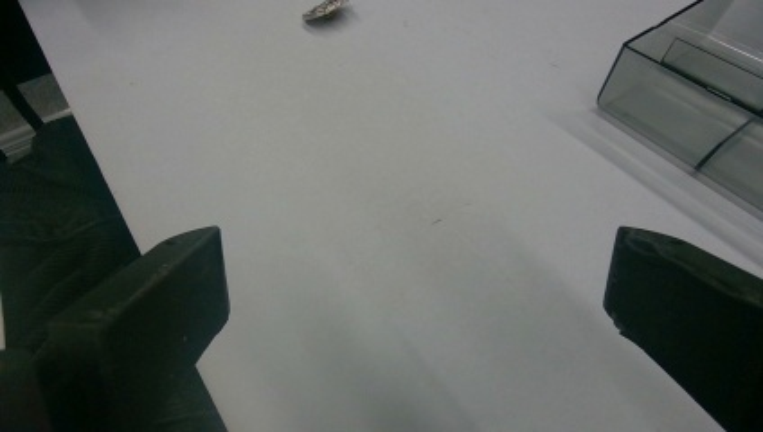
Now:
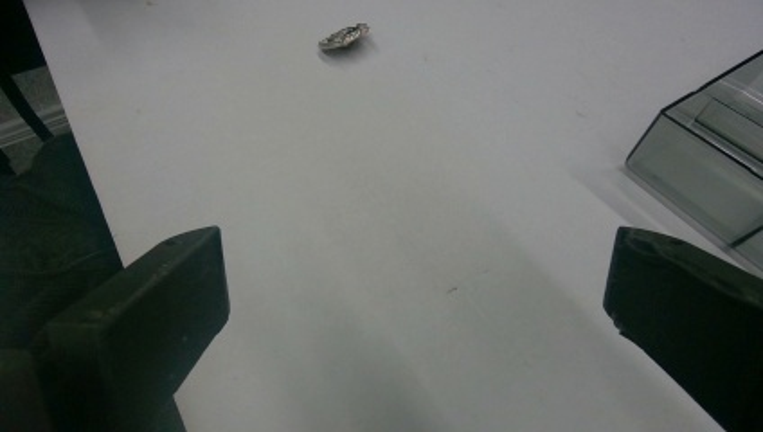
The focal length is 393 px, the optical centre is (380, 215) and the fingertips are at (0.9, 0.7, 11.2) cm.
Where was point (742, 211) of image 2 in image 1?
[704, 133]
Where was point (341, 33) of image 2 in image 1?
[323, 4]
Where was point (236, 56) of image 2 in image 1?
[223, 32]
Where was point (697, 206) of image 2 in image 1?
[666, 136]
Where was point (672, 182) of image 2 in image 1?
[641, 116]
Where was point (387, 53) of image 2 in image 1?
[368, 21]
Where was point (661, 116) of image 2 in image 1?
[624, 49]
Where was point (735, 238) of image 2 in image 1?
[699, 160]
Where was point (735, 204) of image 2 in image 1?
[698, 129]
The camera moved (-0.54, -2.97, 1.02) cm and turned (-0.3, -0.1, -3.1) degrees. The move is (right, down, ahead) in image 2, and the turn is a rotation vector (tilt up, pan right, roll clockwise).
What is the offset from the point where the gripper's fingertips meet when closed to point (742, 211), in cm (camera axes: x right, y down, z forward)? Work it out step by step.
In image 1: (704, 133)
Lens distortion: small
Without the rotation = (704, 133) rotated by (0.3, 0.1, 3.1) degrees = (710, 148)
Disparity in y = 148 - 211 = -63 px
Pixels from centre = 148 - 215 = -67 px
Depth = (focal length · move down - pixels from centre · move ahead) / disparity = (393 · (-2.97) - (-67) · 1.02) / (-63) = (-1167.21 - (-68.34)) / (-63) = -1098.87 / (-63) = 17.4 cm
Right of the camera ≈ 16.2 cm
Down from the camera ≈ -0.2 cm
From the fingertips = (right, down, depth) - fingertips = (16.2, -0.2, 17.4) - (0.9, 0.7, 11.2) = (15.3, -0.9, 6.2) cm
Is that point where the fingertips would close? no
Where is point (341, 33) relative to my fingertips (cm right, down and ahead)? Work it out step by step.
In image 1: (323, 4)
Lens distortion: small
Without the rotation = (323, 4) rotated by (0.3, 0.1, 3.1) degrees = (335, -1)
Disparity in y = -1 - 33 = -34 px
Pixels from centre = -1 - 215 = -216 px
Depth = (focal length · move down - pixels from centre · move ahead) / disparity = (393 · (-2.97) - (-216) · 1.02) / (-34) = (-1167.21 - (-220.32)) / (-34) = -946.89 / (-34) = 27.8 cm
Right of the camera = (x - centre x) · depth / focal length = (341 - 380) · 27.8 / 393 = -2.8 cm
Down from the camera = (y - centre y) · depth / focal length = (33 - 215) · 27.8 / 393 = -12.9 cm
From the fingertips = (right, down, depth) - fingertips = (-2.8, -12.9, 27.8) - (0.9, 0.7, 11.2) = (-3.7, -13.6, 16.6) cm
Is that point where the fingertips would close? no
